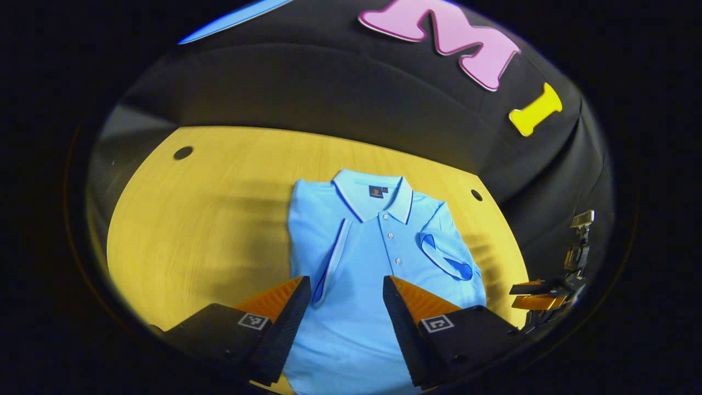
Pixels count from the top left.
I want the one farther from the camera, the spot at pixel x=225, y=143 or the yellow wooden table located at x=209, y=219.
the spot at pixel x=225, y=143
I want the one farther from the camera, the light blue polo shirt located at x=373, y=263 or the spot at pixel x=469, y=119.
the spot at pixel x=469, y=119
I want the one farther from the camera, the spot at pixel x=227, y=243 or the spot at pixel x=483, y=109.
the spot at pixel x=483, y=109
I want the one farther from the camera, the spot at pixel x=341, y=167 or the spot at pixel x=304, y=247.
the spot at pixel x=341, y=167
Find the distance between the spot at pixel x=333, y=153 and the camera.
38.8 centimeters
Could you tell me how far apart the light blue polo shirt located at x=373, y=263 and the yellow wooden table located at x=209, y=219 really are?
26.1 centimeters
